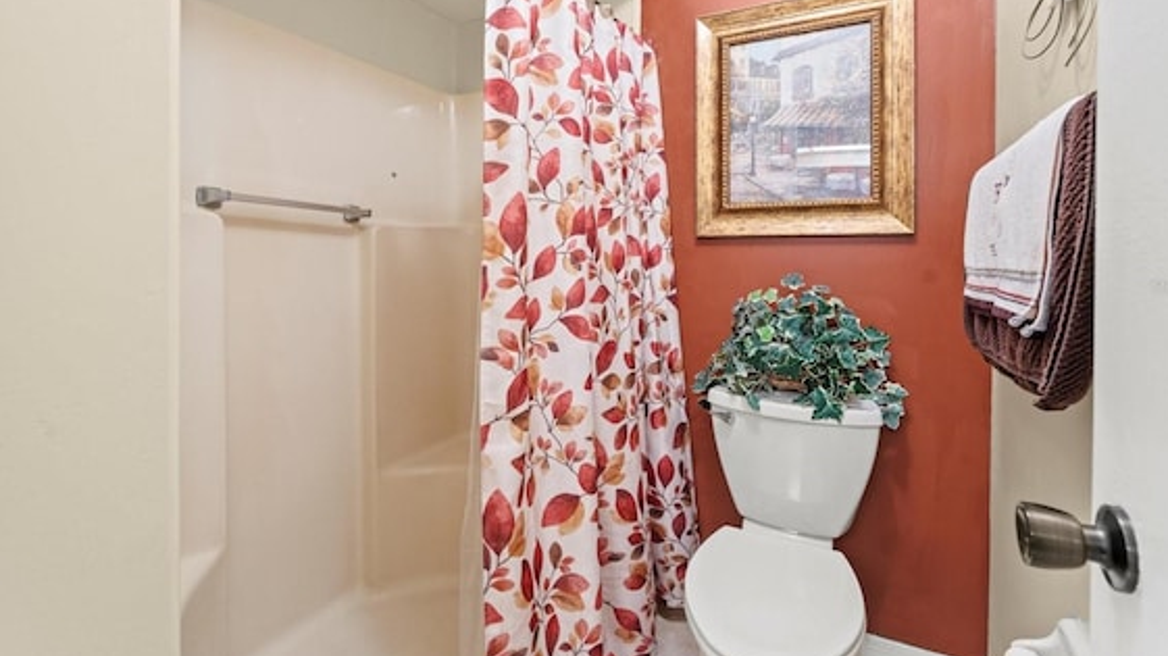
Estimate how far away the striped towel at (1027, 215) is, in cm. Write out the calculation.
Edge pixels: (1066, 102), (1026, 336)
Physical size ≈ 36.9 cm
Size in pixels = √((1066 − 1026)² + (336 − 102)²) = 237 px
Focal length ≈ 530 px
Distance = focal length × physical size ÷ size in pixels = 530 × 36.9 ÷ 237 = 82.5 cm
